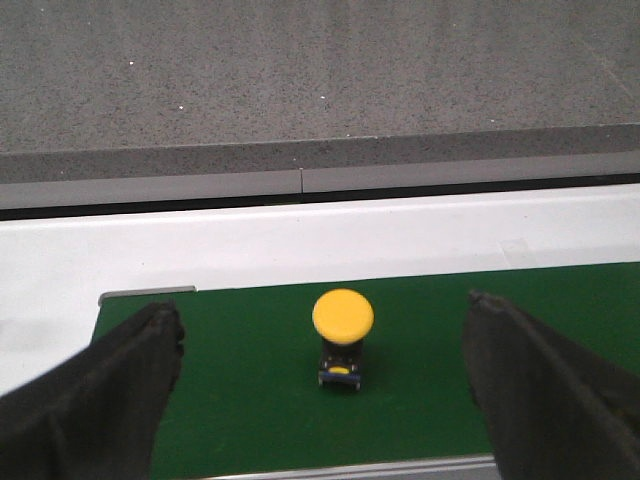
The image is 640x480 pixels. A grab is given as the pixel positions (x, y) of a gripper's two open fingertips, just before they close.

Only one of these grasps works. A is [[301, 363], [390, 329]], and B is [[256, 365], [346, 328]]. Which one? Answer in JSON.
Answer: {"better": "A", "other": "finger_hits_object"}

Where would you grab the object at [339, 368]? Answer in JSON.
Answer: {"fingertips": [[298, 337], [387, 341]]}

